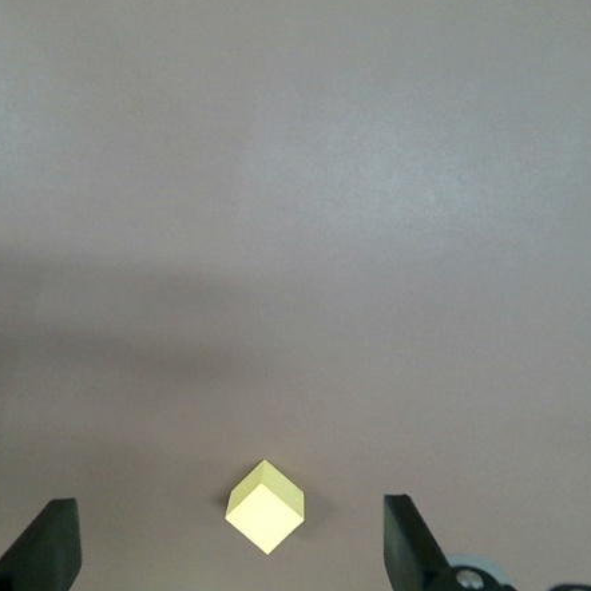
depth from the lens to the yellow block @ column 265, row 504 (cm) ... 55.8
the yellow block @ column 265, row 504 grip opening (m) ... 0.079
